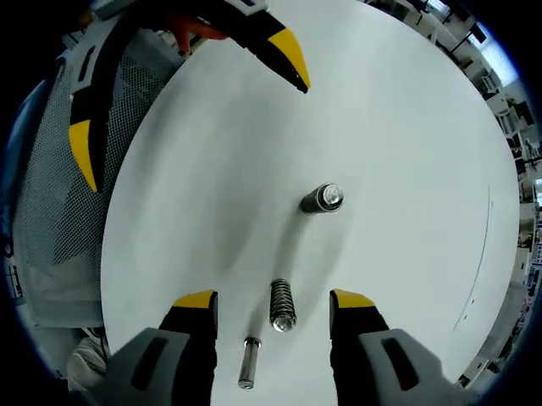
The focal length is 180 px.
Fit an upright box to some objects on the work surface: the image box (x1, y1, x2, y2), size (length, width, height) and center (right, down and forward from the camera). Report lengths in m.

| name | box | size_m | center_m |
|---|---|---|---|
| metal cylinder | [269, 279, 296, 332] | [0.015, 0.014, 0.059] | [0.007, 0.070, 0.114] |
| metal cylinder | [300, 184, 344, 214] | [0.015, 0.015, 0.059] | [0.031, 0.000, 0.120] |

